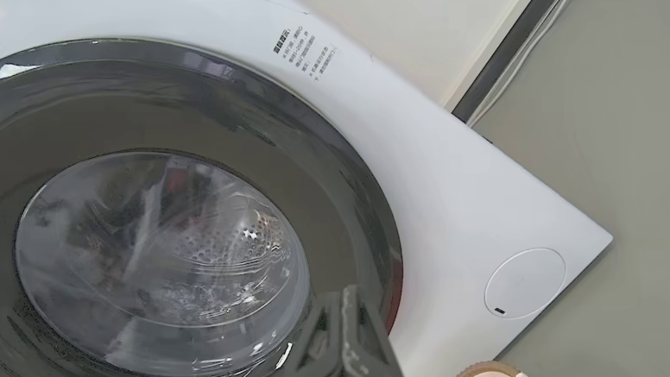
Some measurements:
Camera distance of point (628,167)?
It's 59.4cm away.
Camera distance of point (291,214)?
It's 42.3cm away.
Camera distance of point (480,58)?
It's 102.5cm away.
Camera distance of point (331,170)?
It's 39.9cm away.
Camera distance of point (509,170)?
It's 47.3cm away.
